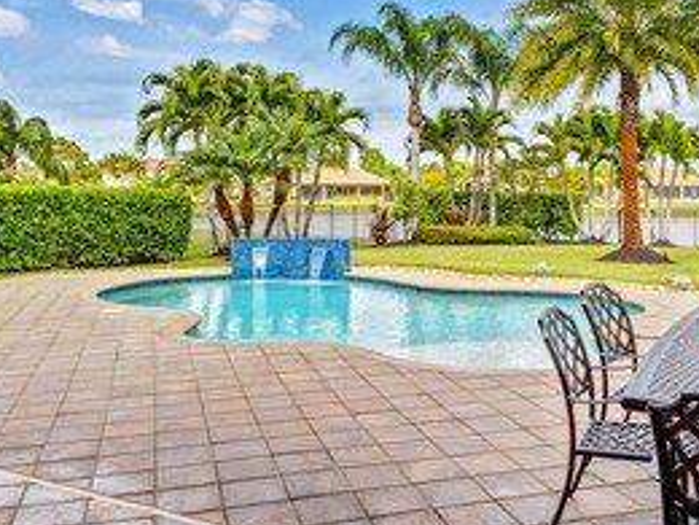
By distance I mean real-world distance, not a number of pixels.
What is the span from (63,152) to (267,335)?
38520mm

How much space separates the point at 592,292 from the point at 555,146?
23.2m

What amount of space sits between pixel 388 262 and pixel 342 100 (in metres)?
6.76

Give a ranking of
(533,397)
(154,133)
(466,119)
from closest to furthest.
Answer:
(533,397), (154,133), (466,119)

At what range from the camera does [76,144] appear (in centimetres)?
4725

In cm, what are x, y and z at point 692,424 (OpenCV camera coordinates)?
(99, 45, 231)

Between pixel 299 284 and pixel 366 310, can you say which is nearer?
pixel 366 310

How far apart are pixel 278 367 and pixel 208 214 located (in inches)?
557

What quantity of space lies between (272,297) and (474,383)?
26.2ft

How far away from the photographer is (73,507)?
12.8 ft

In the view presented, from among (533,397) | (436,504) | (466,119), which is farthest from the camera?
(466,119)

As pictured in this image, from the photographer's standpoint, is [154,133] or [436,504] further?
[154,133]

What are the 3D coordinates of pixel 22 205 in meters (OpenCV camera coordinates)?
(-6.29, -1.16, 15.38)

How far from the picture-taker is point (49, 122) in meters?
32.0

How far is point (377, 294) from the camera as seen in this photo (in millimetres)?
14101

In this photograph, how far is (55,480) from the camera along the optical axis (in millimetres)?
4258

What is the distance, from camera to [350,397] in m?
5.77

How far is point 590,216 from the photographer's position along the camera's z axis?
2746 cm

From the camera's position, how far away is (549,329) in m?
3.78

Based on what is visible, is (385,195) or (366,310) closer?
(366,310)

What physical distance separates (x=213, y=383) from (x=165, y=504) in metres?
2.39

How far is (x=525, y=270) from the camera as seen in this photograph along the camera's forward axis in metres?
15.8

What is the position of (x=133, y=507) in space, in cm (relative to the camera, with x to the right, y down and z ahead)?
(-100, 111, 389)
